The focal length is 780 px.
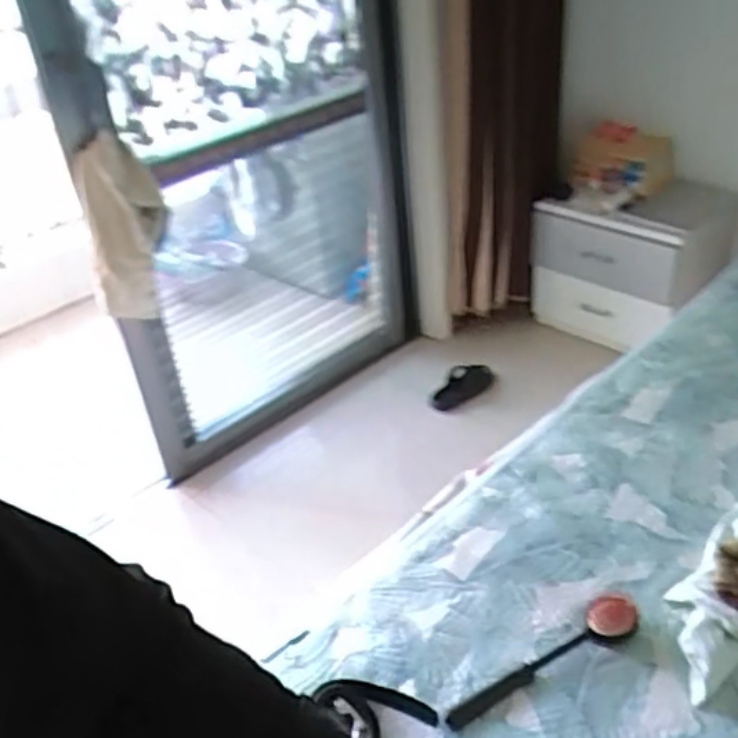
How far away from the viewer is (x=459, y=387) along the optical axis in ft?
8.162

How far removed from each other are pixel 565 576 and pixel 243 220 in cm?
191.8

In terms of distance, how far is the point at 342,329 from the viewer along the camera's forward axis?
8.527 ft

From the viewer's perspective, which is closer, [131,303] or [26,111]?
[131,303]

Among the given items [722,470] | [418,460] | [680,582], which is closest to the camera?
[680,582]

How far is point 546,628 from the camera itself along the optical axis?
1.240 meters

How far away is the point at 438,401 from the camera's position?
2508 millimetres

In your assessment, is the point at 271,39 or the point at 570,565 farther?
the point at 271,39

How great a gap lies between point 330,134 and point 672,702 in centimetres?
186.1

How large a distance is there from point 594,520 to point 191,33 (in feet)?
4.600

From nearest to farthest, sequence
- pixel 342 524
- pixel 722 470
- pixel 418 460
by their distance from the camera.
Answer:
pixel 722 470, pixel 342 524, pixel 418 460

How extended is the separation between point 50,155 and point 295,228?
0.826 m

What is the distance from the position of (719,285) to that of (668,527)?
3.113ft

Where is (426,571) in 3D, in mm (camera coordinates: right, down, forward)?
(100, 352, 1353)

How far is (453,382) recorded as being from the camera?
101.42 inches

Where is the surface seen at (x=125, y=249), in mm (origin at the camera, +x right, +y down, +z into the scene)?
(-541, -265, 1727)

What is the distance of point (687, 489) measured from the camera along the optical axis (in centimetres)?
149.0

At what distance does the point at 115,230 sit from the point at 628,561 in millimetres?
1252

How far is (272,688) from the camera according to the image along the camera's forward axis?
454mm

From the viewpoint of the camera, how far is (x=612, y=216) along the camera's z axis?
2.454 metres

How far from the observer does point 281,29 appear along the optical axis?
6.186ft

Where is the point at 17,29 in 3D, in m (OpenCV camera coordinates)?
(-1.011, -0.975, 2.236)

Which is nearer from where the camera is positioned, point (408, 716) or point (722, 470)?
point (408, 716)
